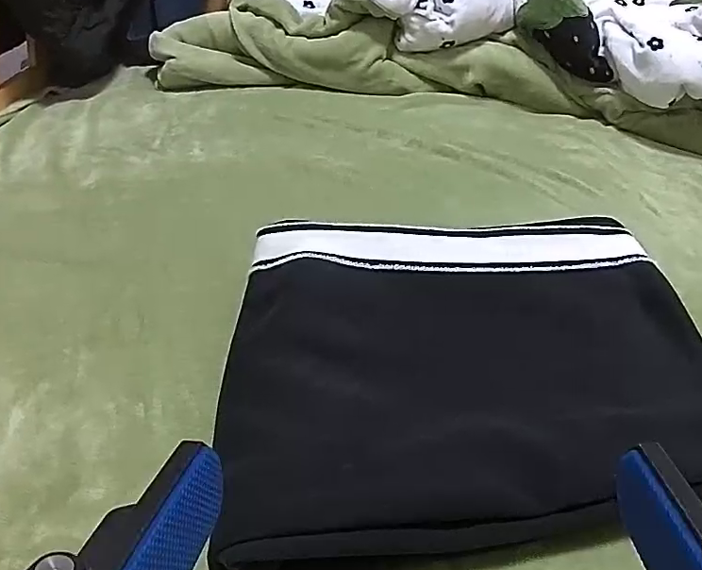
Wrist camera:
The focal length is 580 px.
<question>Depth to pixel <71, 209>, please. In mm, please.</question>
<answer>588 mm</answer>
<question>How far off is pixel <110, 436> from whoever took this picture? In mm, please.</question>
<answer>347 mm</answer>
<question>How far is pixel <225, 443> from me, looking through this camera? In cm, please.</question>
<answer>31.6 cm</answer>
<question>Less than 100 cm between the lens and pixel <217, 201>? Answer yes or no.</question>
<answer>yes</answer>
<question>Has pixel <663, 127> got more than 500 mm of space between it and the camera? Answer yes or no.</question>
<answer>yes</answer>
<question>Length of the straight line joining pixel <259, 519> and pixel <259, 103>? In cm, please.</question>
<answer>70.7 cm</answer>
